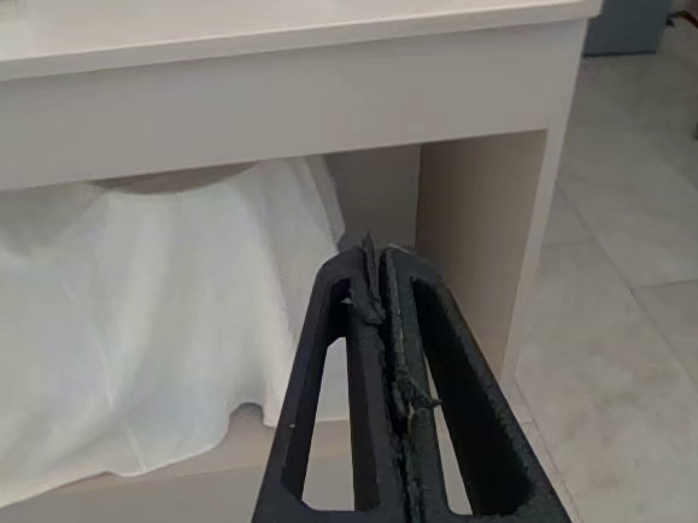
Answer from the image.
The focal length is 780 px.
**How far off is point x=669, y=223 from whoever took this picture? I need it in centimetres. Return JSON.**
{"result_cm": 176.4}

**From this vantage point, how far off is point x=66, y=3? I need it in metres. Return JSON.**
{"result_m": 0.571}

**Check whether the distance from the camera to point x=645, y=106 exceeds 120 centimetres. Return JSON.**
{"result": true}

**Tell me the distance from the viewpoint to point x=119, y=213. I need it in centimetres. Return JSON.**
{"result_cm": 71.3}

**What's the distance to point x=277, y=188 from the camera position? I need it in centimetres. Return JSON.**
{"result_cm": 76.0}

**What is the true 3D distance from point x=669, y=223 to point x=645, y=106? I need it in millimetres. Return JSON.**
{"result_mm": 467}

